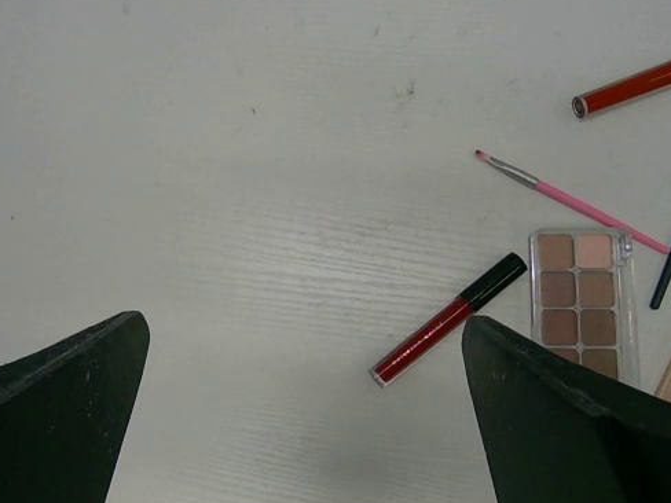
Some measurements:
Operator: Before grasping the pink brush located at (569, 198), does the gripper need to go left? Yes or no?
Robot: No.
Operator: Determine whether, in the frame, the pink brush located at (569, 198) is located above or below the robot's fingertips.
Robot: Above.
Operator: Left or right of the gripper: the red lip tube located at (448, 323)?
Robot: right
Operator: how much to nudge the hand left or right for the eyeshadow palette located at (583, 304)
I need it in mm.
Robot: 146 right
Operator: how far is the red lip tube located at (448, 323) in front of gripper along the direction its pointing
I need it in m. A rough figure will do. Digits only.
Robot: 0.08
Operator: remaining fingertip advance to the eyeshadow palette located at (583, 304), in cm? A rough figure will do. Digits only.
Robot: 9
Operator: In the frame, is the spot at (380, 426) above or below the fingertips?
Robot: Below.
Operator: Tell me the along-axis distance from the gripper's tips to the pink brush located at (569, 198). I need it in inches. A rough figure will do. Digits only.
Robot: 5
